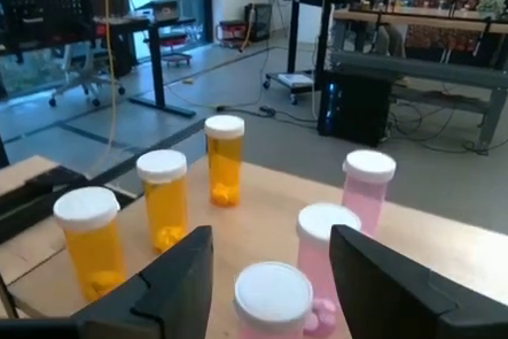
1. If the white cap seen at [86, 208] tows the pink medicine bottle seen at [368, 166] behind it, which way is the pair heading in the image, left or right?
left
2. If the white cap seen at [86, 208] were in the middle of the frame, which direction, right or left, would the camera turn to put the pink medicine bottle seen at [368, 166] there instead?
right
